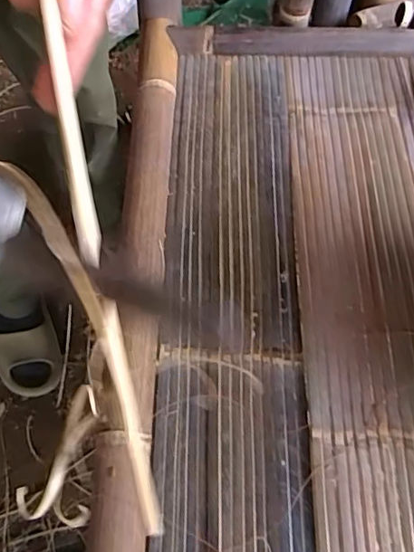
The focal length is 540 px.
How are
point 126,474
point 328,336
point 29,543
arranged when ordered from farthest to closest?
point 29,543 → point 328,336 → point 126,474

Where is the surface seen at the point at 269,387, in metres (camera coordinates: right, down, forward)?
(0.069, 0.128, 0.633)

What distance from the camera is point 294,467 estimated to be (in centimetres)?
60.1

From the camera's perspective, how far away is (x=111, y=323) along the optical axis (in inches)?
11.14

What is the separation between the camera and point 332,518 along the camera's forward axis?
0.582 meters

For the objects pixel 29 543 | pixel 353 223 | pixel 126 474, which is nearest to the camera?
pixel 126 474

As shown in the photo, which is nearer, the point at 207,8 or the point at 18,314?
the point at 18,314

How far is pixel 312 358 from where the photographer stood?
25.42 inches

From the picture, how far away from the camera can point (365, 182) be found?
757 millimetres

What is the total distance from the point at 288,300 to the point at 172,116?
333 mm

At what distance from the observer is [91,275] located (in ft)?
0.879

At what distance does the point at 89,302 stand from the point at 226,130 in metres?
0.575

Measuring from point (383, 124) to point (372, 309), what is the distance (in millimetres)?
299

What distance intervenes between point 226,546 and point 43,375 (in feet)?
1.562

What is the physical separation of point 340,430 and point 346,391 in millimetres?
44

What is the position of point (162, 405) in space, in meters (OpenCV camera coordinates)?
(-0.053, 0.150, 0.626)

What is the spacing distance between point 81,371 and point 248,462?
441 millimetres

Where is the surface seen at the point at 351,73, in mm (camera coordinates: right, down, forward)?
(220, -312, 841)

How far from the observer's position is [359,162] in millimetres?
769

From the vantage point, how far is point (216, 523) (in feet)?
1.892

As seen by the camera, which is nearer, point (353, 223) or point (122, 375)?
point (122, 375)

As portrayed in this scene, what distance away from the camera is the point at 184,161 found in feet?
2.498
